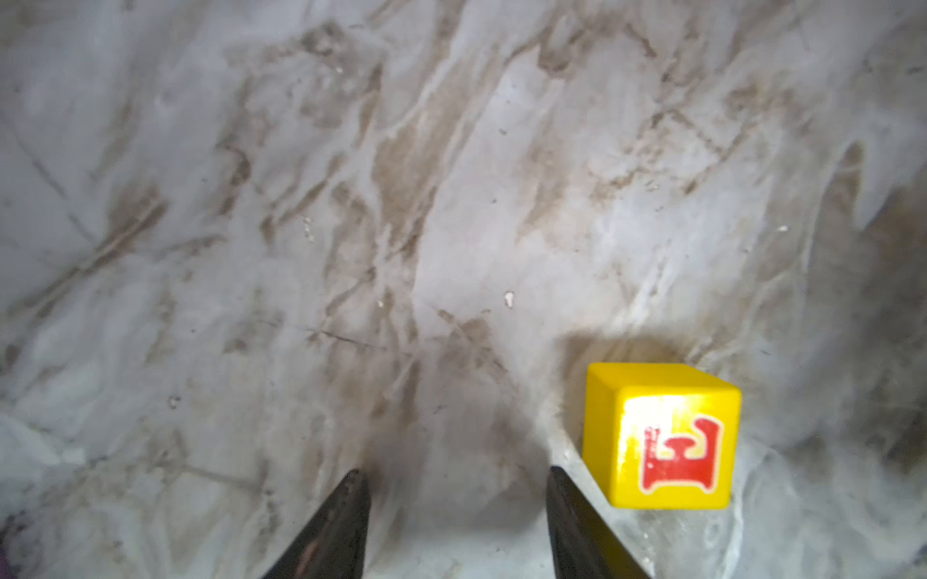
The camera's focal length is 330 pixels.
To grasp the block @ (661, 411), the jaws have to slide right.
